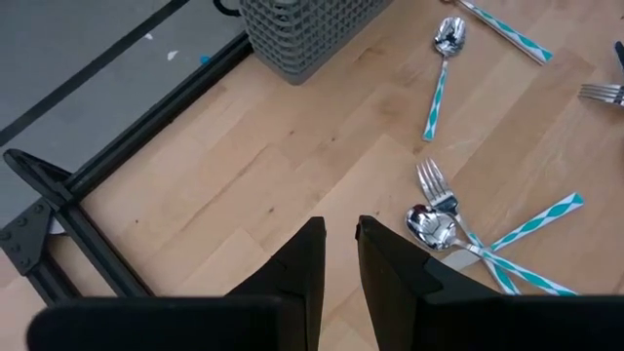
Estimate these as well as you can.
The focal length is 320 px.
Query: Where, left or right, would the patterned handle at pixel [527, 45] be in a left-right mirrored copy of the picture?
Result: Left
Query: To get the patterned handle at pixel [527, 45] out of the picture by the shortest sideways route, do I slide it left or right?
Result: Right
